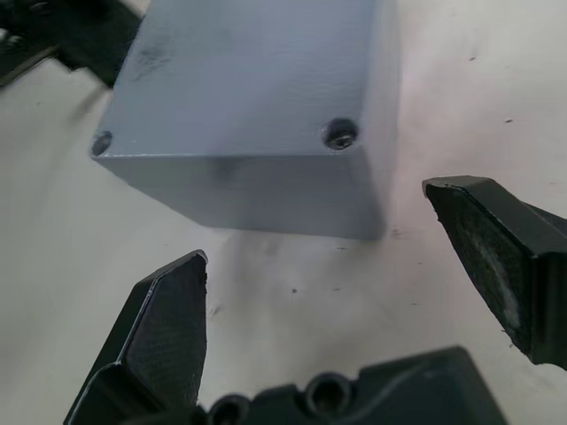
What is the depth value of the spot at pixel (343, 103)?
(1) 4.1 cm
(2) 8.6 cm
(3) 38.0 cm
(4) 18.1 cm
(2)
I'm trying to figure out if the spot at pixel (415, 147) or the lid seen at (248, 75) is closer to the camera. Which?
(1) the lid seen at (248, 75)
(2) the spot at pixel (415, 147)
(1)
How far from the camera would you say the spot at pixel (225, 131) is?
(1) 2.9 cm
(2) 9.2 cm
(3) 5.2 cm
(2)
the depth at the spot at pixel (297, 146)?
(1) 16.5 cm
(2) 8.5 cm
(2)
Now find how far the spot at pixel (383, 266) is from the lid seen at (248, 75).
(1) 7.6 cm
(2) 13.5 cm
(1)
